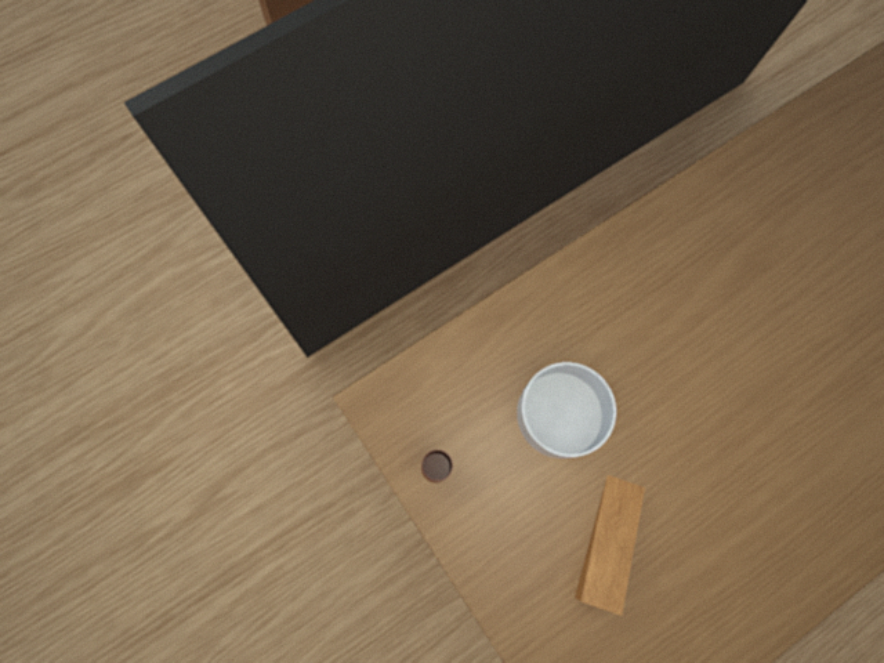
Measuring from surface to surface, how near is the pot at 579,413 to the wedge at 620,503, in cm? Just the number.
5
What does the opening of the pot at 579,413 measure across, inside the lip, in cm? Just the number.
15
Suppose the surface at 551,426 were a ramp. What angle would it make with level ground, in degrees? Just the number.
0
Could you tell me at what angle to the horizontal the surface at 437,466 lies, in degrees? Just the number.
0
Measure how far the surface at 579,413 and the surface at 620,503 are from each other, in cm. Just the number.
16
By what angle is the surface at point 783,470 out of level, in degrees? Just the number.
0
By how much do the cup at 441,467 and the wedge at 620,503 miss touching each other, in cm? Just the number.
26
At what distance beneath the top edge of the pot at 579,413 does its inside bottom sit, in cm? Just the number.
7
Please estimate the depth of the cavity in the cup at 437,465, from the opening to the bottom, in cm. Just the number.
7
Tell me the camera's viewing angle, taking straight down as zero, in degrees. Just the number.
14
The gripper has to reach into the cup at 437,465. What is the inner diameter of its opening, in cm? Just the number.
5
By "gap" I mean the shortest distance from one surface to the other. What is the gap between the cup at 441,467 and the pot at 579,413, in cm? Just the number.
13
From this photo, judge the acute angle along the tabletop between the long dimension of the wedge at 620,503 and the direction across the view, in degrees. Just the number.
72
